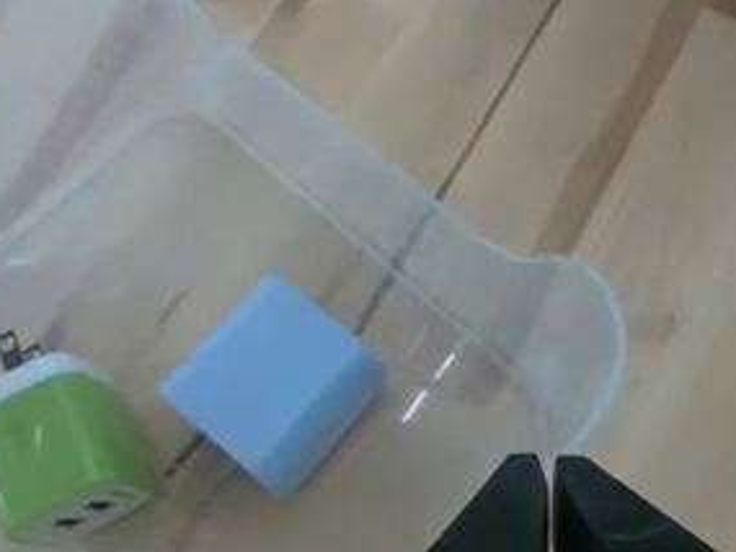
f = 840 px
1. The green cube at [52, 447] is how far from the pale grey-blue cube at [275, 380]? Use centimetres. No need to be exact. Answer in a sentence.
The pale grey-blue cube at [275, 380] and the green cube at [52, 447] sit about 6 cm from each other.
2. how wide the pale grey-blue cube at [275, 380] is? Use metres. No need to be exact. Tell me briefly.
The pale grey-blue cube at [275, 380] is roughly 0.04 m across.
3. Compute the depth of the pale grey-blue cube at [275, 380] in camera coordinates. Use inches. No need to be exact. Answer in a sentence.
The range from the camera to the pale grey-blue cube at [275, 380] is 8 in.
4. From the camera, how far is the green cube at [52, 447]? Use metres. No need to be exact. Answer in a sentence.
From the viewpoint of this photo, the green cube at [52, 447] is 0.20 m away.
